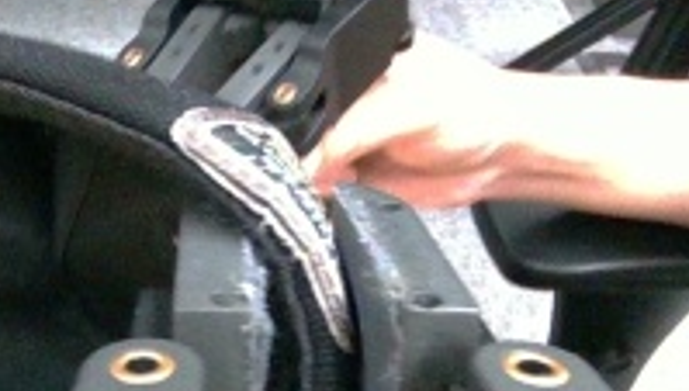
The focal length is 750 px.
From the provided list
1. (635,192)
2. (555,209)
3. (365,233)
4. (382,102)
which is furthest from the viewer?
(555,209)

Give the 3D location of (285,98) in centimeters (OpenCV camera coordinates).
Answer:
(-1.6, -2.6, 20.3)

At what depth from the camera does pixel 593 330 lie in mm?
477

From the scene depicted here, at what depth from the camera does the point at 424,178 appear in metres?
0.31

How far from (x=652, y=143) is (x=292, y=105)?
21.1 cm

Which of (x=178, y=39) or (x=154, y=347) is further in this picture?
(x=178, y=39)

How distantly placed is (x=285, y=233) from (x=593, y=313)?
409mm

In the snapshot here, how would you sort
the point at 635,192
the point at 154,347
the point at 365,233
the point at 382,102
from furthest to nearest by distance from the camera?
1. the point at 635,192
2. the point at 382,102
3. the point at 365,233
4. the point at 154,347

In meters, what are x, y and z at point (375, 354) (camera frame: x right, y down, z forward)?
(0.003, 0.018, 0.086)

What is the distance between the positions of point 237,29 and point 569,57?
1322 mm

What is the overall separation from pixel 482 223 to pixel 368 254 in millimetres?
306

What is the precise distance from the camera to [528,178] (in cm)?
34.2

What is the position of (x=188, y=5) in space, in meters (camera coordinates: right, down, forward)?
(-0.050, -0.061, 0.237)

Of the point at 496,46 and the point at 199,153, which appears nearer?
the point at 199,153

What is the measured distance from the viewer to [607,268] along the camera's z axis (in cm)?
36.8

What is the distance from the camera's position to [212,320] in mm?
75

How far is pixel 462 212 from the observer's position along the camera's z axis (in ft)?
4.38

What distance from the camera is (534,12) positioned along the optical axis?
166.0cm

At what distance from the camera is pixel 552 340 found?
0.50 metres

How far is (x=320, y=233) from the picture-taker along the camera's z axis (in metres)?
0.09

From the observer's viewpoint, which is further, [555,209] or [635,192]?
[555,209]

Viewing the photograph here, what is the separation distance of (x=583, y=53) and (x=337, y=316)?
1599 millimetres

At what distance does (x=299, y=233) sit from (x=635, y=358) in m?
0.47
